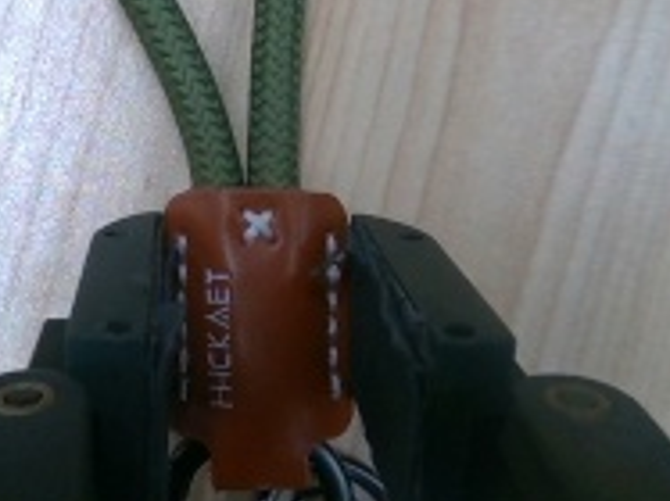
(1) how far away is the spot at pixel (302, 30) from the camera in this shot
In centimetres, please. Just the number.
Solution: 11.5
(2) between the spot at pixel (435, 202) and the spot at pixel (413, 459) which is further from camera
Solution: spot at pixel (435, 202)
(3) How far back from the lens is the spot at pixel (284, 5) (centimetres)? Just the number.
Solution: 11.0
(4) Tell me the distance from the viewpoint to the spot at pixel (535, 277). In centimetres, please. Just the number.
Solution: 12.3
(5) I need to know: is the spot at pixel (306, 69) over 30 centimetres from the camera?
Solution: No
(6) i need the depth for the spot at pixel (539, 98)
In centimetres, please. Just the number.
Solution: 12.4
(7) I'm wondering how far the spot at pixel (302, 30) is from the spot at pixel (535, 277). In centimetres, please. Just the number.
Solution: 5.0
